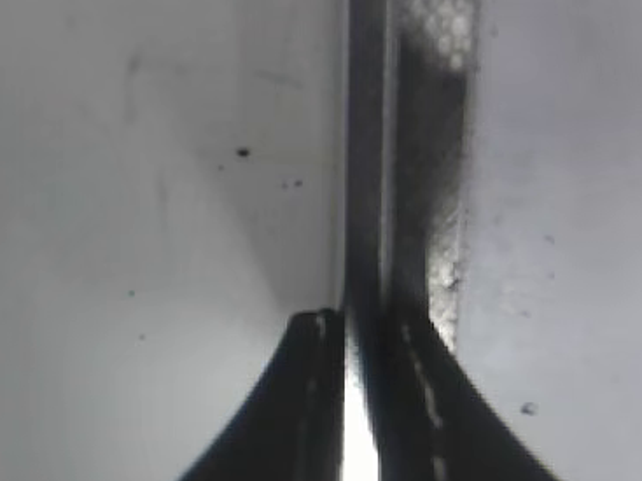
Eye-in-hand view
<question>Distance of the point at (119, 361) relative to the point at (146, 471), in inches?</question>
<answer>roughly 0.7 in</answer>
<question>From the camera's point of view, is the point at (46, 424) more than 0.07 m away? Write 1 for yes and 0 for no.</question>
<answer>1</answer>
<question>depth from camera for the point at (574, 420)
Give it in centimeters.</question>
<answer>It's 13.1 cm away.</answer>
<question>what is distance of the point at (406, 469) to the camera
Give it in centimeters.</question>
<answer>About 8.8 cm from the camera.</answer>
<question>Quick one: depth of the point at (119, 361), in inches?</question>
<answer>4.9 in.</answer>
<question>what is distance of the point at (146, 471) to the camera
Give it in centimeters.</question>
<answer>Looks like 13.2 cm.</answer>
